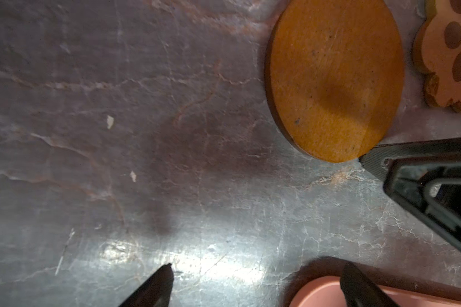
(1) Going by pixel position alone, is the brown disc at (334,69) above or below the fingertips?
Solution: Above
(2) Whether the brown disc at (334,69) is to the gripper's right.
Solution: Yes
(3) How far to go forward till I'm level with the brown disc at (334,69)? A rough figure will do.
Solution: 0.08 m
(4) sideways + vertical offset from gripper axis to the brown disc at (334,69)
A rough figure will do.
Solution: 0.05 m right / 0.09 m up
